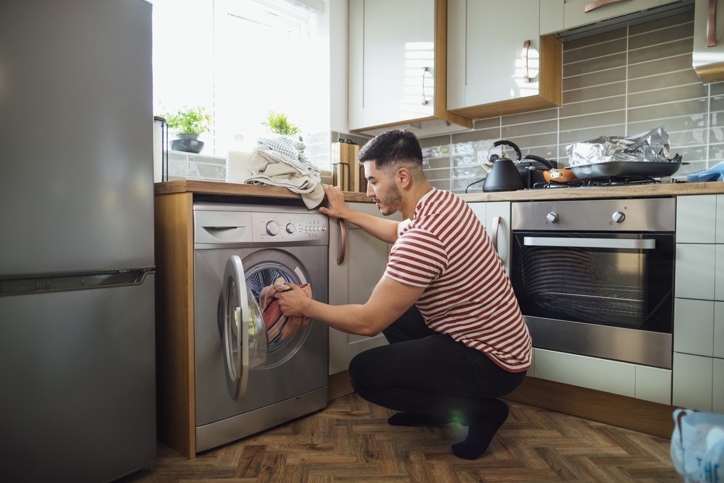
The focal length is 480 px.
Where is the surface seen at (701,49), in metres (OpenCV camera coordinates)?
(1.33, -0.75, 1.88)

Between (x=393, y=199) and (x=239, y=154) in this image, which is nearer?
(x=393, y=199)

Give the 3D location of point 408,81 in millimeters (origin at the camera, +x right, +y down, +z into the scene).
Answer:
(258, -879, 2646)

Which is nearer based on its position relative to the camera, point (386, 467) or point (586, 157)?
point (386, 467)

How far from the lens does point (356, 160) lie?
2.63 m

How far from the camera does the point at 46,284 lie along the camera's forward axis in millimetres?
1261

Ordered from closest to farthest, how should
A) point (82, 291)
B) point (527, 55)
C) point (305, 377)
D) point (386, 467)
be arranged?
point (82, 291) → point (386, 467) → point (305, 377) → point (527, 55)

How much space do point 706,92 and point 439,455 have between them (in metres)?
1.92

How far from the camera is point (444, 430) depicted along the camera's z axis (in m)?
1.86

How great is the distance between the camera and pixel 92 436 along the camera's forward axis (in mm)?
1346

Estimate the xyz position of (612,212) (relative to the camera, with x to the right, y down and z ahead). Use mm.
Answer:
(959, -110, 1839)

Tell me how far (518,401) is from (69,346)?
1805 mm

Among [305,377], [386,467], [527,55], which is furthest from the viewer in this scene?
[527,55]

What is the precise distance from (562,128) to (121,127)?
81.6 inches

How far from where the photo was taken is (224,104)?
2621 mm

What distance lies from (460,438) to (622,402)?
671mm

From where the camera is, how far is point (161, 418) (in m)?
1.72

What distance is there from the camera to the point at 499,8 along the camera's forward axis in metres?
2.42

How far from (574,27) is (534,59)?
8.2 inches

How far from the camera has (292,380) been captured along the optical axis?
73.8 inches

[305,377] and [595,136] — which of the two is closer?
[305,377]

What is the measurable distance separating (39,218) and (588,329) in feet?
6.26

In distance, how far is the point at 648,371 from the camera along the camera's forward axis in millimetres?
1773
